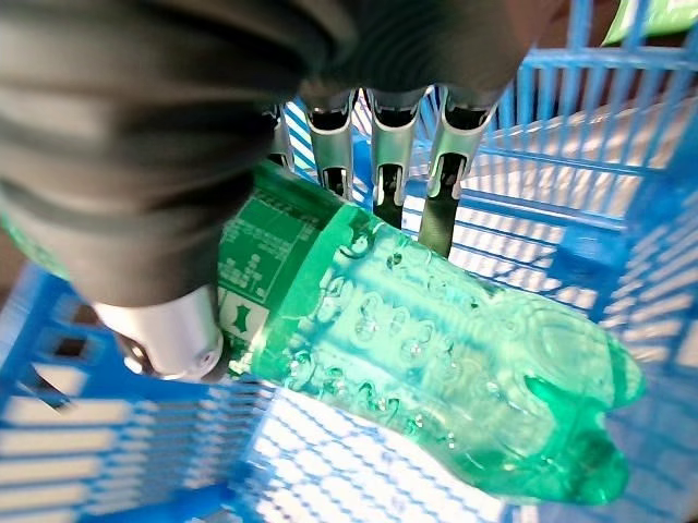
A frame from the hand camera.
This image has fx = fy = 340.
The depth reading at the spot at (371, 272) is four inches.
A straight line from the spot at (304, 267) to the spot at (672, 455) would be five inches long.
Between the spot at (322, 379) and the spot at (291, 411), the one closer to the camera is the spot at (322, 379).
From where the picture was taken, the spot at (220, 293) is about four inches away.
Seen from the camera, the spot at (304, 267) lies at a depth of four inches.
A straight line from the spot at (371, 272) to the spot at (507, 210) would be ten inches long.
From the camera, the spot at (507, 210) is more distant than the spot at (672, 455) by eight inches.
